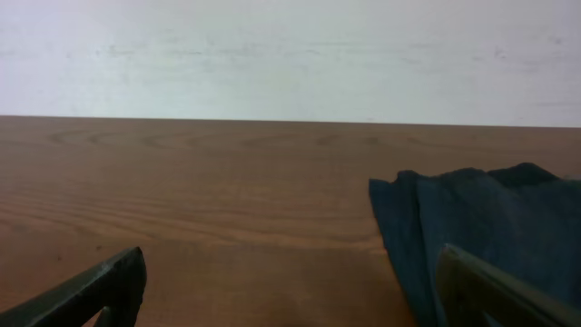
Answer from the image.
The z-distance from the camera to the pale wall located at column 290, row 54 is 53.9 cm.
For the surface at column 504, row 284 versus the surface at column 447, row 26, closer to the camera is the surface at column 504, row 284.
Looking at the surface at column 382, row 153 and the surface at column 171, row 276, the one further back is the surface at column 382, row 153.
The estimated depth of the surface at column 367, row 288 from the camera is 27.6 cm.
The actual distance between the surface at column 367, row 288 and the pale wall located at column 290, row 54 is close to 41.6 cm.
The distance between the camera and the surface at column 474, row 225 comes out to 32.1 cm.
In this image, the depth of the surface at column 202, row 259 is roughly 30.9 cm.
